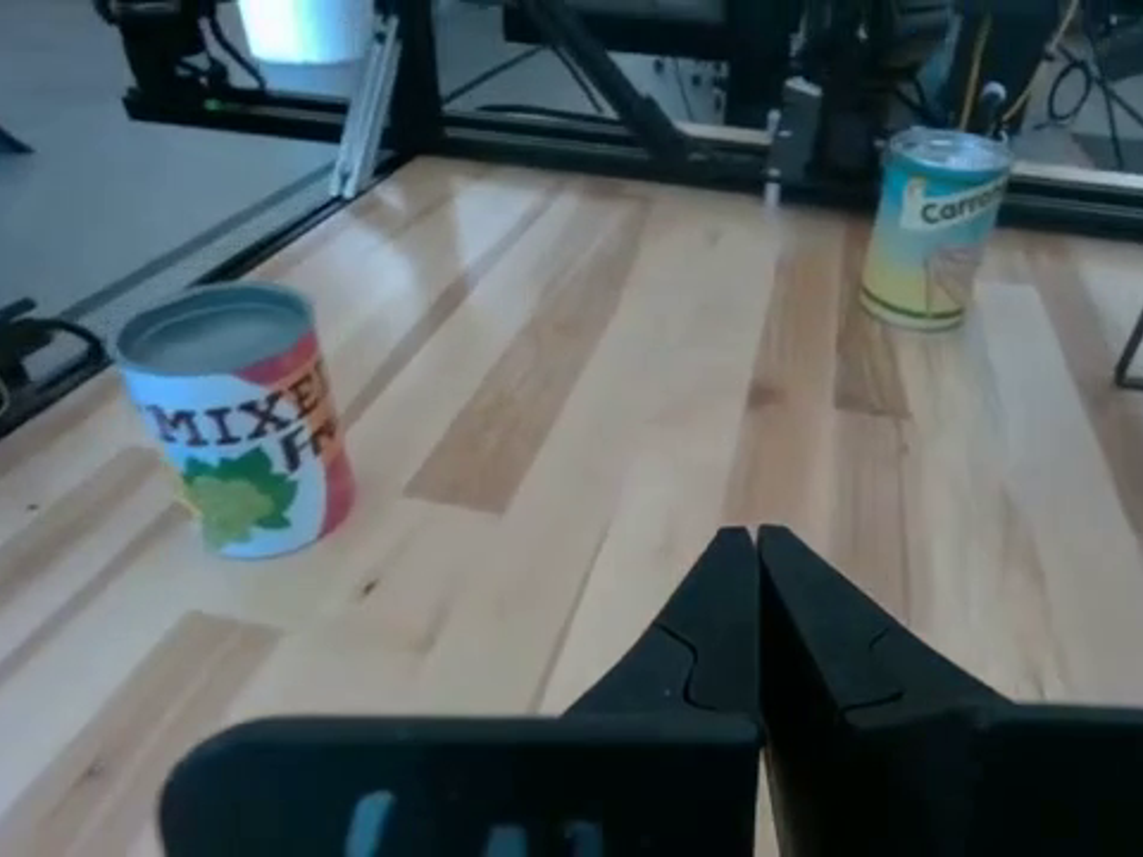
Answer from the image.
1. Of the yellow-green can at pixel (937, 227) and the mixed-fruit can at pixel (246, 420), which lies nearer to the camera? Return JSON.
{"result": "mixed-fruit can"}
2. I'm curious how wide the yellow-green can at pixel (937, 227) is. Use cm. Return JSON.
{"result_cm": 6.2}
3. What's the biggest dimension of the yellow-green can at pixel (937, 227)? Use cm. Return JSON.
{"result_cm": 11.6}
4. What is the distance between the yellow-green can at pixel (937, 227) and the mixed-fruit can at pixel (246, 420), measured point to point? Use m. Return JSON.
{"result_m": 0.353}
